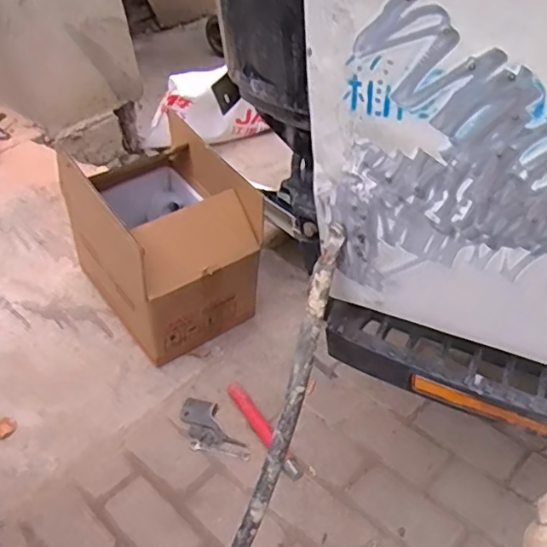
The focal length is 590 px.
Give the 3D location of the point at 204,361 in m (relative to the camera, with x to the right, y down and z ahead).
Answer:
(-0.146, 0.189, 1.253)

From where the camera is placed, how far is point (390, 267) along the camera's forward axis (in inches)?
22.42

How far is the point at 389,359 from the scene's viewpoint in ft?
2.050

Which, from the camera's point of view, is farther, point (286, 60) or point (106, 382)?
point (106, 382)

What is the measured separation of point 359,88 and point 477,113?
9.5cm

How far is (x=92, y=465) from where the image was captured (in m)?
1.088

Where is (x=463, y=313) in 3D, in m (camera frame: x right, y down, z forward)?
(0.188, 0.039, 0.572)

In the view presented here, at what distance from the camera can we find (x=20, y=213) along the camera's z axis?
5.012 feet

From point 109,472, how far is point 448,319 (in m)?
0.755

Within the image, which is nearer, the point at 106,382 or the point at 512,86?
the point at 512,86

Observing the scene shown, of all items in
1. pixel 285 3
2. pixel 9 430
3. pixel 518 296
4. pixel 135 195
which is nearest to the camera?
pixel 285 3

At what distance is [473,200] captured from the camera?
1.555 feet

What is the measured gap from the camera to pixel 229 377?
1.244m

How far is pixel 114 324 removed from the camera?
130.5 centimetres

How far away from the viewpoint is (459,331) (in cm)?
59.3

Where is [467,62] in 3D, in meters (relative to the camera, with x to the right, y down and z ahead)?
(0.136, -0.147, 0.411)

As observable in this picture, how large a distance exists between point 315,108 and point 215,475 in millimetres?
750

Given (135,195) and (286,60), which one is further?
(135,195)

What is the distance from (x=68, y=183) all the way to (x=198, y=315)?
0.363 metres

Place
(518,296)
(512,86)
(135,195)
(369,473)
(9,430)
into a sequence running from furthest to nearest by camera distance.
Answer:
(135,195) > (9,430) > (369,473) > (518,296) > (512,86)

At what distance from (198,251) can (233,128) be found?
39.08 inches

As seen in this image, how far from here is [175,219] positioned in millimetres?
1096

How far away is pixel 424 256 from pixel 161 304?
65.9 centimetres
